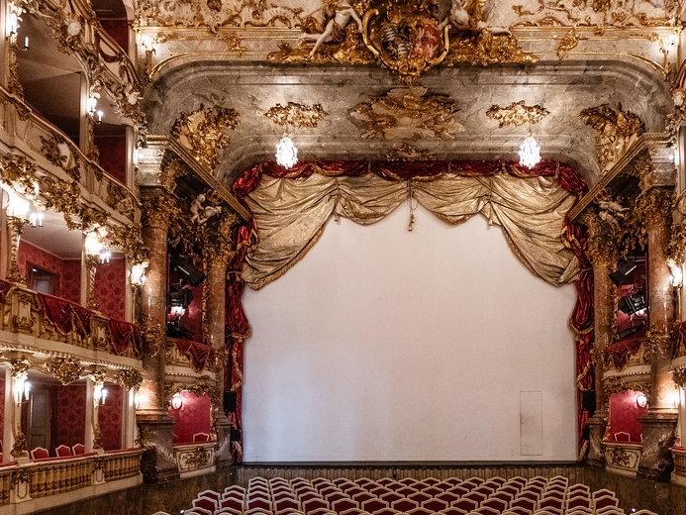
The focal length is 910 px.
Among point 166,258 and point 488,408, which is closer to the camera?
point 166,258

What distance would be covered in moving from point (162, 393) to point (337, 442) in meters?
6.31

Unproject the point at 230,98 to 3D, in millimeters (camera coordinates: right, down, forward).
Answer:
(-2452, -3455, 19873)

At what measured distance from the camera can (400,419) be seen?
22.8 metres

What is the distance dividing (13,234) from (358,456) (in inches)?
480

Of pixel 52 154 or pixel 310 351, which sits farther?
pixel 310 351

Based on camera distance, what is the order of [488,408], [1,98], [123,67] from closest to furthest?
1. [1,98]
2. [123,67]
3. [488,408]

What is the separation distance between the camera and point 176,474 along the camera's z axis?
705 inches

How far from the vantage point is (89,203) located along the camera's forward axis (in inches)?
591

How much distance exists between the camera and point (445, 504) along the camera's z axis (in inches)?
505

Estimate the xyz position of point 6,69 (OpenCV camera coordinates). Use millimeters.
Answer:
(-4508, -2515, 12318)

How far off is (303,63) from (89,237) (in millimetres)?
5419

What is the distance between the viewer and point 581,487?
16.3 m

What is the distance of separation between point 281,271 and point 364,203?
9.11ft

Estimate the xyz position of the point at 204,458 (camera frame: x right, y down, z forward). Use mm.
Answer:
(-3002, 4345, 19963)

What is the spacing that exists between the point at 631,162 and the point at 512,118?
3.68 metres

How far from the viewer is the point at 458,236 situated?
2355 cm

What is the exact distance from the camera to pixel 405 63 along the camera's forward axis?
17.4 m

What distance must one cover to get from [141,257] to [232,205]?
4674mm

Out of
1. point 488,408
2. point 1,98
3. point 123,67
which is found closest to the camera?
point 1,98

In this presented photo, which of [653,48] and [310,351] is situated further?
[310,351]

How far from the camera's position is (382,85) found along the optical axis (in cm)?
1893

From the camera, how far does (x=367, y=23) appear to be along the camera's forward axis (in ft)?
56.5
